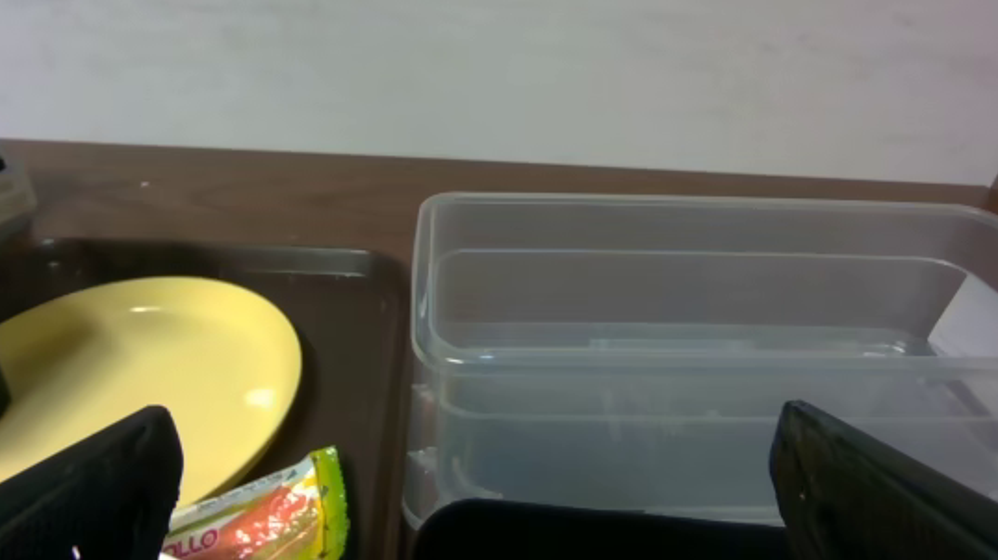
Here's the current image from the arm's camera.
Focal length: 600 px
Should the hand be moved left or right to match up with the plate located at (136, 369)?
Left.
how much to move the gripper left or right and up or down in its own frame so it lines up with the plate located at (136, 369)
Left: 18.6 centimeters, down: 13.6 centimeters.
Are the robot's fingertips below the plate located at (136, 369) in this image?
Yes.
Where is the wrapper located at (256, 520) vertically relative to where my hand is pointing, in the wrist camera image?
Down: 14.0 centimeters.
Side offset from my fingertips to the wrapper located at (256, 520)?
Left: 8.7 centimeters.
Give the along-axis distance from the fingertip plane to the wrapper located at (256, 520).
10.7 centimeters.
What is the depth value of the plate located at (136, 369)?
33.7 centimeters.
